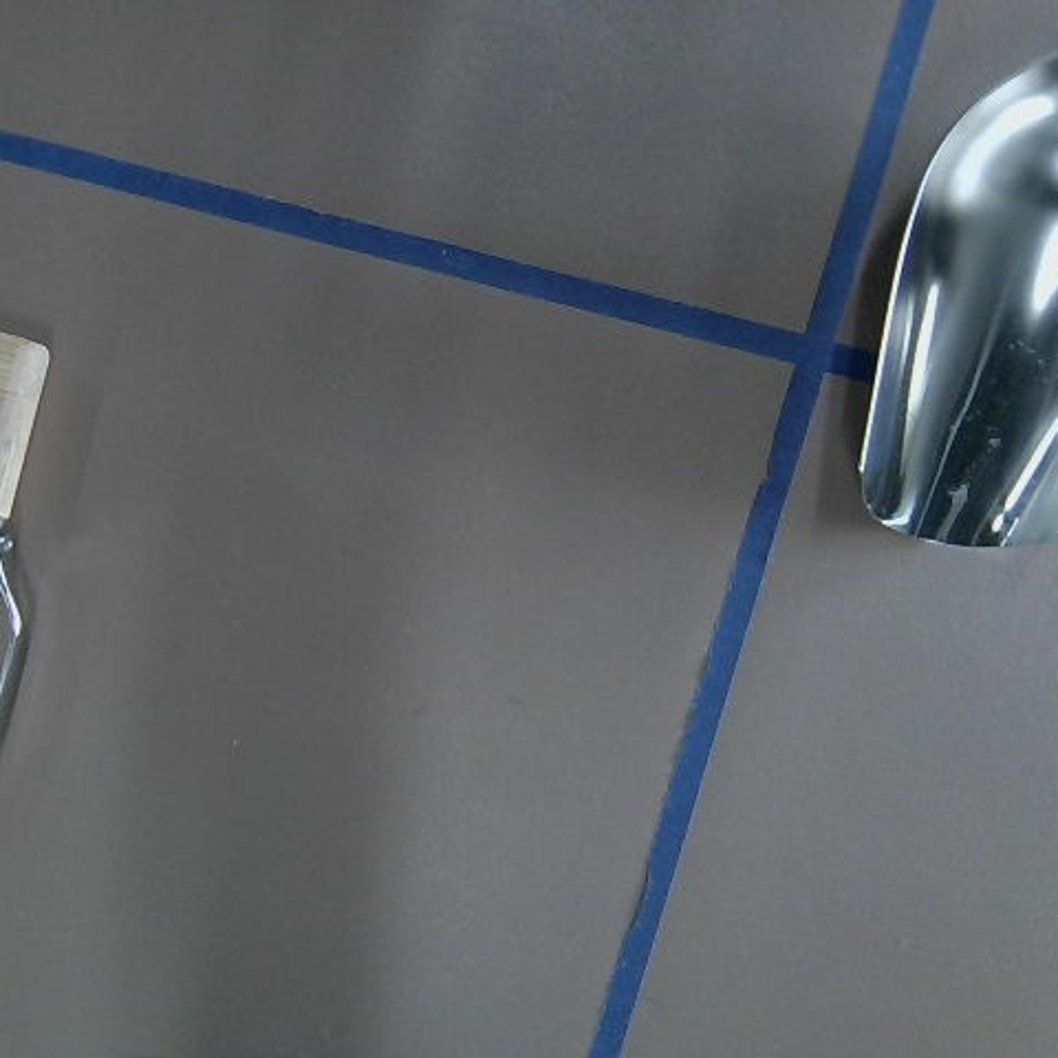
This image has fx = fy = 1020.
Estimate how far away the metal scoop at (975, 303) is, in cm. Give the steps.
True span ≈ 13.6 cm
Edge pixels: (975, 106), (975, 545)
Span in pixels = 545 - 106 = 439 px
Distance from the camera = focal length × true span / span in pixels = 1020 × 13.6 / 439 = 31.6 cm
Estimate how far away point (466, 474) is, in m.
0.349
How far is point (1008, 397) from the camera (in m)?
0.321
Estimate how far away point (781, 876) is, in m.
0.348
